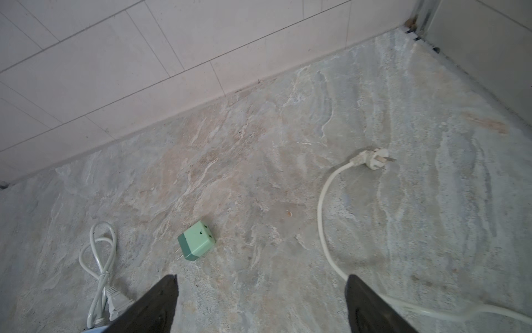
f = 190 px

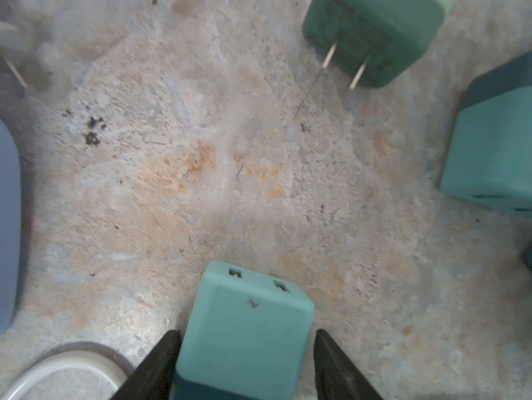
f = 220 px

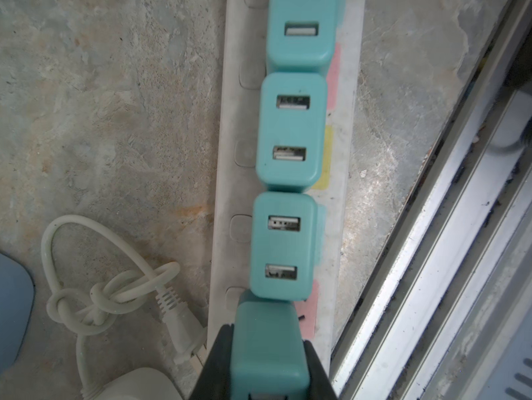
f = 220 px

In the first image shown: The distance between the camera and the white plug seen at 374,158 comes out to 0.27 m.
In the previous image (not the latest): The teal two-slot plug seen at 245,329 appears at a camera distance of 0.07 m.
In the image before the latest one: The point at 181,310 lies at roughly 0.09 m from the camera.
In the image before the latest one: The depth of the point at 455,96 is 0.11 m.
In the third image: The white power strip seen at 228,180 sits 0.13 m from the camera.
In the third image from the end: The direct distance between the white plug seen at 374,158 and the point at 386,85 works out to 0.17 m.
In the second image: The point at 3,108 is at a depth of 0.08 m.
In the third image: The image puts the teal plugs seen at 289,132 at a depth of 0.09 m.
